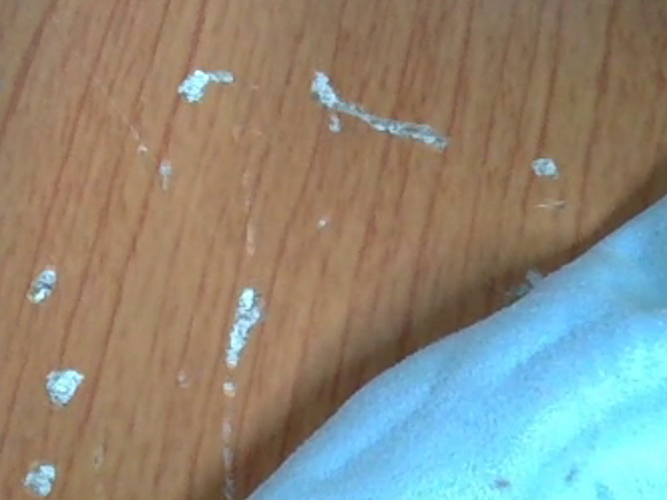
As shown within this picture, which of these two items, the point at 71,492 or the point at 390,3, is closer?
the point at 71,492

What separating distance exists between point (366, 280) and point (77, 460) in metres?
0.045

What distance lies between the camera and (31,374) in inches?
3.84

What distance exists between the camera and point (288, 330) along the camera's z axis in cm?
10.4

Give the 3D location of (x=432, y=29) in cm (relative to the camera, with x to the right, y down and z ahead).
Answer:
(1.4, -3.1, 11.8)

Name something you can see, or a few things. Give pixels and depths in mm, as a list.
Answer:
- cloth (581, 486): 92 mm

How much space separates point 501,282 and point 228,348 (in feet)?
0.124

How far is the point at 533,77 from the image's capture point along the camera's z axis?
0.118 metres

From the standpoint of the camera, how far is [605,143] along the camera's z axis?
11.7 cm

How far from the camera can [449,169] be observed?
0.370 feet

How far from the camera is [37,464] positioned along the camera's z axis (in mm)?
95

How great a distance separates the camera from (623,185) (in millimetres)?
116

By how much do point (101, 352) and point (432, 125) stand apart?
0.181 ft

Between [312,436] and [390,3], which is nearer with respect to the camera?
[312,436]

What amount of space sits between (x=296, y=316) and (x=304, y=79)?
0.034 metres

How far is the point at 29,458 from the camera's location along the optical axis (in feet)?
0.312

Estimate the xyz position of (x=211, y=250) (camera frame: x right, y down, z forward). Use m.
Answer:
(-0.016, 0.000, 0.105)
